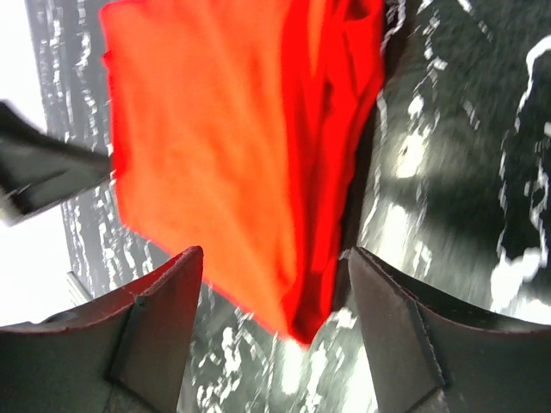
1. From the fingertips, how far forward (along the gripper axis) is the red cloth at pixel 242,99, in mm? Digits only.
78
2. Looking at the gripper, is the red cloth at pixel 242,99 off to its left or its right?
left
